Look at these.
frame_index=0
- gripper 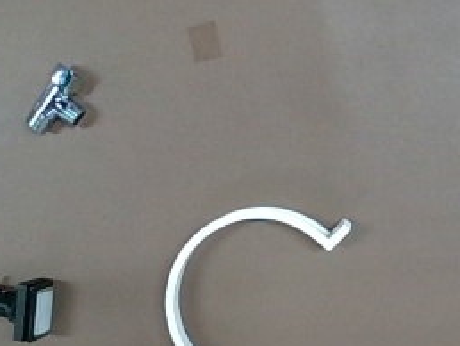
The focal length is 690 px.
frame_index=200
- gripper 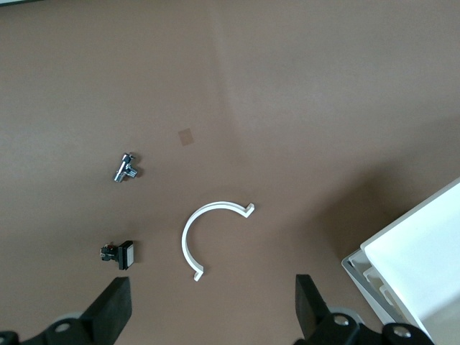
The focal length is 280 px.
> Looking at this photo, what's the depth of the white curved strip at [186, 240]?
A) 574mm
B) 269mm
A
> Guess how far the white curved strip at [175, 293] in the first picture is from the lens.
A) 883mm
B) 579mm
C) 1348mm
B
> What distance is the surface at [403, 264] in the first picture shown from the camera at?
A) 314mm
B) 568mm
B
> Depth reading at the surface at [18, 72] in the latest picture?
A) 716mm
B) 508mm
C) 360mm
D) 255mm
B
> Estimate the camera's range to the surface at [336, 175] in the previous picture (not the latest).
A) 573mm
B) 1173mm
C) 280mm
A
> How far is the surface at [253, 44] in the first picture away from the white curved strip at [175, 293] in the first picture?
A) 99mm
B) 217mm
B
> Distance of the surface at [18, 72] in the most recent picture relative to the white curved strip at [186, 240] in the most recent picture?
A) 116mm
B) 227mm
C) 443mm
C
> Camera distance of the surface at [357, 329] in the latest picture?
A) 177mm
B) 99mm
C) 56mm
B
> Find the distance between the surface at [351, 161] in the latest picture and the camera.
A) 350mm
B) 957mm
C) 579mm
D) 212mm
C
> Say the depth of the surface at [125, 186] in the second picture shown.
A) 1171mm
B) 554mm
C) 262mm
B
